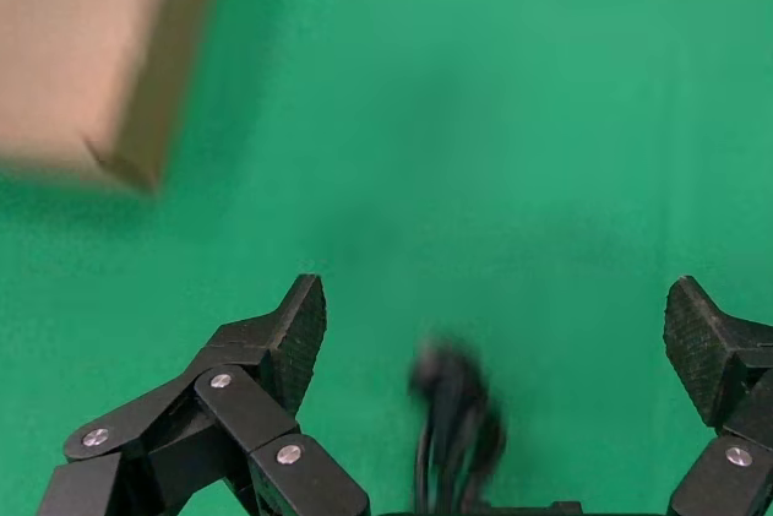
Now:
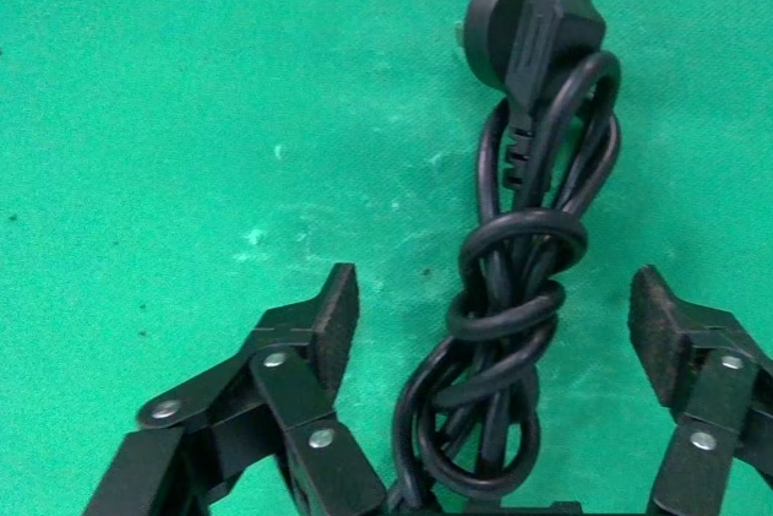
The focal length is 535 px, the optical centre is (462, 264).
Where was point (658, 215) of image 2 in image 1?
[537, 475]
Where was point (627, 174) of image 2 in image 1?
[516, 448]
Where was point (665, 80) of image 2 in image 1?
[538, 390]
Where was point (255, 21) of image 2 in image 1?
hidden
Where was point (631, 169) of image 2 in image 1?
[519, 445]
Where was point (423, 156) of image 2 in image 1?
[386, 434]
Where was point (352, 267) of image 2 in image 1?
on the gripper
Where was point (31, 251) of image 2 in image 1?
hidden
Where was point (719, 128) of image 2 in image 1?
[572, 419]
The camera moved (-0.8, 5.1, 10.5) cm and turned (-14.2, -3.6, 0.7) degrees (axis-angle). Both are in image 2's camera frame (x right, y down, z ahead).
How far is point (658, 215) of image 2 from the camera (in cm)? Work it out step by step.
In image 1: (537, 475)
Lens distortion: small
Corrected for the turn = (537, 475) rotated by (14.2, 3.6, -0.7) degrees = (568, 333)
Parallax in y = 333 − 215 = 118 px
Pixels from centre = 333 − 264 = 69 px
Depth = (focal length × move down − pixels from centre × move ahead) / parallax = (535 × 5.1 − 69 × 10.5) / 118 = (2728.5 − 724.5) / 118 = 2004 / 118 = 17.0 cm
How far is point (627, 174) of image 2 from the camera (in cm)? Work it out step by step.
In image 1: (516, 448)
Lens distortion: small
Corrected for the turn = (516, 448) rotated by (14.2, 3.6, -0.7) degrees = (548, 309)
Parallax in y = 309 − 174 = 135 px
Pixels from centre = 309 − 264 = 45 px
Depth = (focal length × move down − pixels from centre × move ahead) / parallax = (535 × 5.1 − 45 × 10.5) / 135 = (2728.5 − 472.5) / 135 = 2256 / 135 = 16.7 cm
